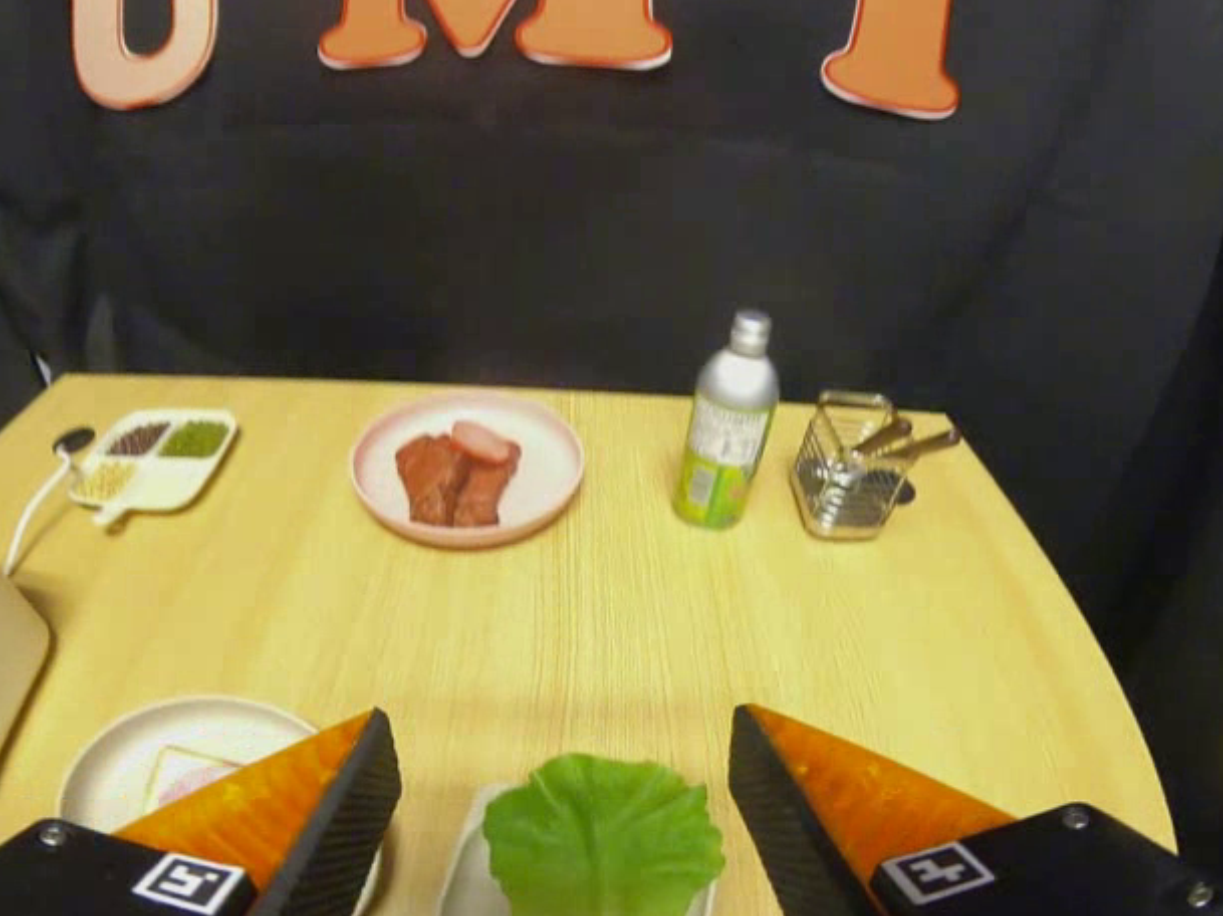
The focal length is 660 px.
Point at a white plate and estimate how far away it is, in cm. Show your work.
Location: (539, 493)
Endpoints: (352, 469), (583, 469)
Apparent span = 583 − 352 = 231 px
Physical span ≈ 20.6 cm
Distance from the camera = focal length × physical span / apparent span = 660 × 20.6 / 231 = 58.9 cm
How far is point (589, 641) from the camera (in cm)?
43.0
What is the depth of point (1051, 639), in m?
0.41
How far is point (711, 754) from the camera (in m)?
0.35
